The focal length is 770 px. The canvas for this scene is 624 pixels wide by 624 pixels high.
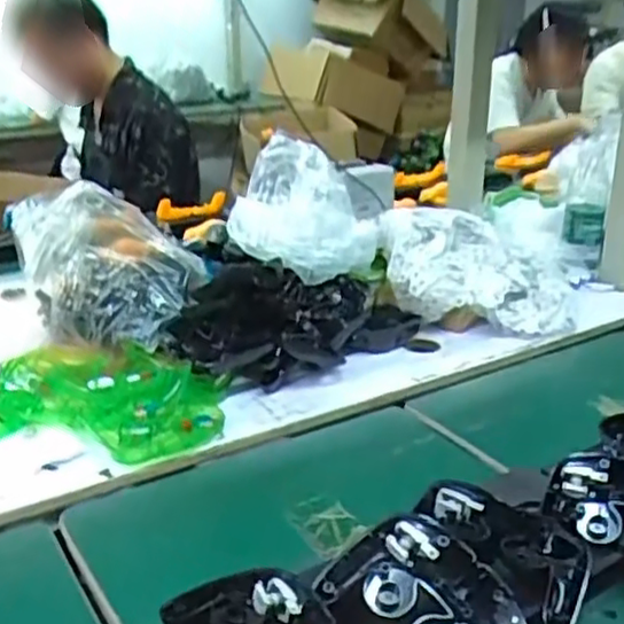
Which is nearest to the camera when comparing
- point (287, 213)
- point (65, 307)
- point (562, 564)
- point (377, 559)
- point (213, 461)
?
point (377, 559)

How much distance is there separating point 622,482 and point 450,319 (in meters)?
0.452

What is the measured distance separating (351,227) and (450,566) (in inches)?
25.01

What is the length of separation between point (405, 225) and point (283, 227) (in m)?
0.181

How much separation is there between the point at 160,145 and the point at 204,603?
137.3cm

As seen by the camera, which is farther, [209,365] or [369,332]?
[369,332]

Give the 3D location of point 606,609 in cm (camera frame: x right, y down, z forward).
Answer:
(22.6, 22.8, 59.0)

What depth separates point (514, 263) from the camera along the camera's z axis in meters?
1.144

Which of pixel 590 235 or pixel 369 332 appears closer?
pixel 369 332

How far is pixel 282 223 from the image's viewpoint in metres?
1.147

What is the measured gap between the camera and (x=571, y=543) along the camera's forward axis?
2.006 feet

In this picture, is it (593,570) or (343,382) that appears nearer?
(593,570)

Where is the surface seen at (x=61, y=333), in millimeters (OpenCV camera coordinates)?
(-322, 27, 986)

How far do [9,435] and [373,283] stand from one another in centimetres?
55.0

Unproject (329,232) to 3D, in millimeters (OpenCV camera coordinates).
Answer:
(25, -114, 1109)

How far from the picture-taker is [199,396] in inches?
34.38

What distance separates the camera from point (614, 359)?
1042 millimetres

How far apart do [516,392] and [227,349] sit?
35.8 cm

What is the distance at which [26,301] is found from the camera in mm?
1152

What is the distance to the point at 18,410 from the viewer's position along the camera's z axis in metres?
0.835

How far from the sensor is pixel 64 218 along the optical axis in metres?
0.975

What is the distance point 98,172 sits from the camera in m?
1.889

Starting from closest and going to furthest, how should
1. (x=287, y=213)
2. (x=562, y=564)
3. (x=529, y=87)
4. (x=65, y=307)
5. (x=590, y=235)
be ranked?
1. (x=562, y=564)
2. (x=65, y=307)
3. (x=287, y=213)
4. (x=590, y=235)
5. (x=529, y=87)
